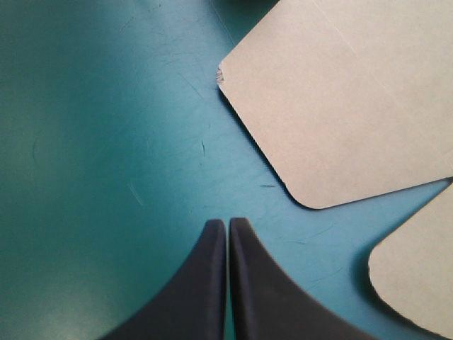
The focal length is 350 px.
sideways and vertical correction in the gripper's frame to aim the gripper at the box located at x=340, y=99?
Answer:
Shift 7.5 centimeters right and 2.4 centimeters up.
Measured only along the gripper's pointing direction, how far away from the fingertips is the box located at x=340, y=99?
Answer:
About 12.3 centimeters, forward only.
